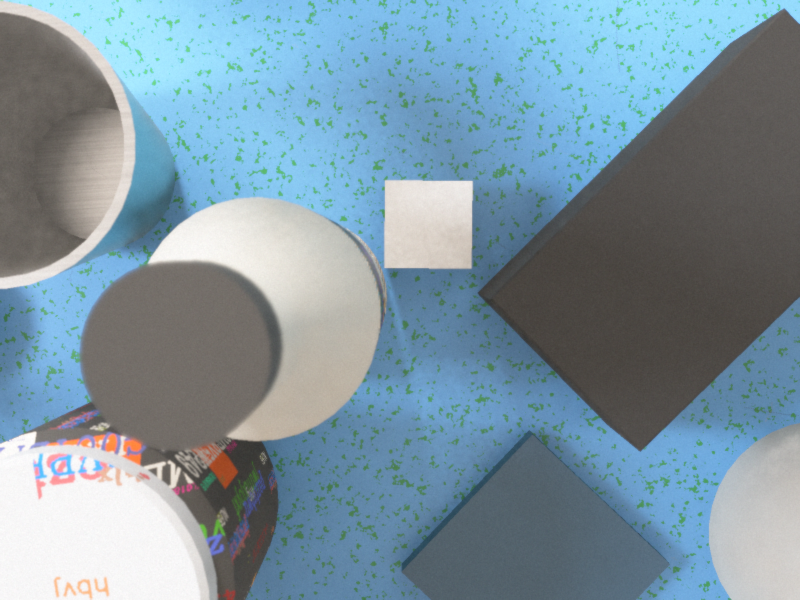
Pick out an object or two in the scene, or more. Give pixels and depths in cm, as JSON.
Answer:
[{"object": "bottle", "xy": [235, 330], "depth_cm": 16.4}, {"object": "cup", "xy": [70, 152], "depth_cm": 38.9}]

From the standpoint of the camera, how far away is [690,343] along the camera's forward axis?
0.339 m

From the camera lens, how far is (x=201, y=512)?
0.287 metres

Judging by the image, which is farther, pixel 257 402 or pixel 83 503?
pixel 83 503

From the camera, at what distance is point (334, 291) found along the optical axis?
23.5cm

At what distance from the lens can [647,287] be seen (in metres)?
0.339

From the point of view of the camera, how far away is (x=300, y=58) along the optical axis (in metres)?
0.392

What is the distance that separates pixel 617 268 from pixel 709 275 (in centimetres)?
3.0

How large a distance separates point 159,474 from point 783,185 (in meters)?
0.213

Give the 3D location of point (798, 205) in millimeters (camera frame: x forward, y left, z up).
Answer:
(338, -128, 30)

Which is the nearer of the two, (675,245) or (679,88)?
(675,245)

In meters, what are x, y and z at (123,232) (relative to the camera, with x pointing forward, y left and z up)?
(0.322, 0.085, 0.021)

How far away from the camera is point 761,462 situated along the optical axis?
0.378m

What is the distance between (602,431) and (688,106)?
12.8 centimetres

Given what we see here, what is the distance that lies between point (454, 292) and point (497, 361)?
31 mm

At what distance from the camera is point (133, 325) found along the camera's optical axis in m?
0.164

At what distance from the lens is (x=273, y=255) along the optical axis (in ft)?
0.731

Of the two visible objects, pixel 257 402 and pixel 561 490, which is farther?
pixel 561 490
